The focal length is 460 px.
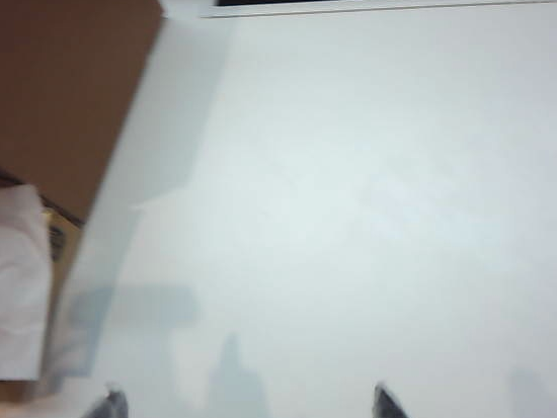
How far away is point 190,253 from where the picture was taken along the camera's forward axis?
0.360m

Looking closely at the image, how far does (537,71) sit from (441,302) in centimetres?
21.0

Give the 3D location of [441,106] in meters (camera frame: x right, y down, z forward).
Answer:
(0.132, -0.083, 0.372)

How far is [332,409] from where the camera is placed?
0.966ft

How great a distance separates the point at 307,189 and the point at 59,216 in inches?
7.40

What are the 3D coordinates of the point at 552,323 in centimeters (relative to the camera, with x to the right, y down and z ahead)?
(17.6, 7.4, 29.1)

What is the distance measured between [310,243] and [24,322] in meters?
0.200

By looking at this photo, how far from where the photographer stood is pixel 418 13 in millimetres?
418

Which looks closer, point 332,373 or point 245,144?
point 332,373

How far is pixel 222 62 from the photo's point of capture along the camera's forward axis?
438mm

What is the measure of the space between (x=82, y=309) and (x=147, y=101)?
19.4 cm

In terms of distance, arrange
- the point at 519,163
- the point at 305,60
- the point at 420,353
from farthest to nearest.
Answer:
the point at 305,60, the point at 519,163, the point at 420,353

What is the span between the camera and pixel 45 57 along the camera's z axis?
0.326 metres

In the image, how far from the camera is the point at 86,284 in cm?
36.5

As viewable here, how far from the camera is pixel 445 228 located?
33.0 cm

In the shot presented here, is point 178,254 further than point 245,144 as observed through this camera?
No

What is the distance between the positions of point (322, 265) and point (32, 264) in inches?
7.81

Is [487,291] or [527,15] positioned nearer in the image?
[487,291]

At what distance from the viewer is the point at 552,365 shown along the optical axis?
0.922 ft

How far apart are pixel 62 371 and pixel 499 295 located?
31.2 cm

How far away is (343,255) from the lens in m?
0.335

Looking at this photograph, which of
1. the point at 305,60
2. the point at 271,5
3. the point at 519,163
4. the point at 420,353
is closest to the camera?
the point at 420,353

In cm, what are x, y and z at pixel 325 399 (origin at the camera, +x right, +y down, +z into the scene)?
(3.1, 12.4, 29.8)
